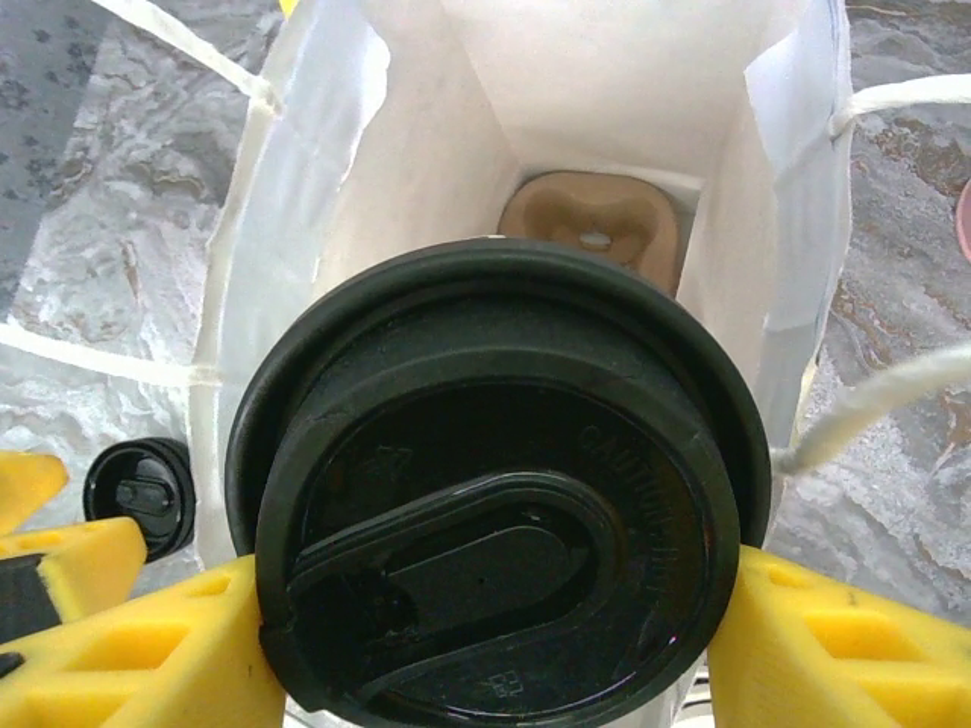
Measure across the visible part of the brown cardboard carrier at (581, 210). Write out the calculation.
True span ≈ 10.5 cm
Endpoints: (521, 188), (682, 247)
Apparent span = √((682 - 521)² + (247 - 188)²) = 171 px
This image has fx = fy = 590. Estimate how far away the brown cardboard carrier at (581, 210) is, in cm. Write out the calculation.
Depth = focal length × true span / apparent span = 590 × 10.5 / 171 = 36.2 cm
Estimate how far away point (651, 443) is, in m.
0.078
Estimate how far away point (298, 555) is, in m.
0.082
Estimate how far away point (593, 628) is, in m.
0.089
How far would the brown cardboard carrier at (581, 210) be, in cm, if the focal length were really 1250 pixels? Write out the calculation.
Depth = focal length × true span / apparent span = 1250 × 10.5 / 171 = 76.8 cm
